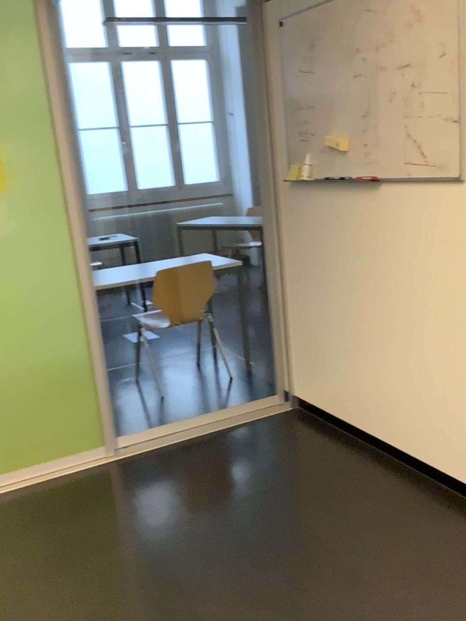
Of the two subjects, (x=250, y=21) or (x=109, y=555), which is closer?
(x=109, y=555)

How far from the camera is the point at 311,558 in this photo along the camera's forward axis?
8.10 ft

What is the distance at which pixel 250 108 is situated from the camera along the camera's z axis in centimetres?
373

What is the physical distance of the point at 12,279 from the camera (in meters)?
3.20

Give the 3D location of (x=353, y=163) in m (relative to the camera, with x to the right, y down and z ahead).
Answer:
(0.53, -0.64, 3.01)

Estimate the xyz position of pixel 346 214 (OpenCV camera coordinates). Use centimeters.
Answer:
(53, -44, 316)

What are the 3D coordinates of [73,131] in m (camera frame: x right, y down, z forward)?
(-0.74, -0.83, 3.25)

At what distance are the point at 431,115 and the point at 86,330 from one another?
187 cm

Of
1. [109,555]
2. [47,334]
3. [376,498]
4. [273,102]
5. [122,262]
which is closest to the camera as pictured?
[109,555]

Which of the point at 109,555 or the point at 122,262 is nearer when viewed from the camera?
the point at 109,555

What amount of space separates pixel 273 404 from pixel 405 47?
2.09 metres

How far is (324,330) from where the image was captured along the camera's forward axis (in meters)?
3.53

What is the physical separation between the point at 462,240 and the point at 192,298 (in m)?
2.13

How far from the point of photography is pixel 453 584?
2.23 m

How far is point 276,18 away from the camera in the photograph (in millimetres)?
3407

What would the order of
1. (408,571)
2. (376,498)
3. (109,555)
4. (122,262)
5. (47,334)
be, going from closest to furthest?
(408,571), (109,555), (376,498), (47,334), (122,262)

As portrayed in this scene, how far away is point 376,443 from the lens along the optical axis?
327 cm

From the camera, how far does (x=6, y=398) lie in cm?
328

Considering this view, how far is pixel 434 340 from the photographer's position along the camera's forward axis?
2760 mm

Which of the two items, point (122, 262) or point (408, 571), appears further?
point (122, 262)

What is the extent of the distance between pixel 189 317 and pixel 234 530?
6.24 ft

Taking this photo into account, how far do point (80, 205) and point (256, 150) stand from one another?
1.04m

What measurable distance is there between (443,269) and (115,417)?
2225 millimetres
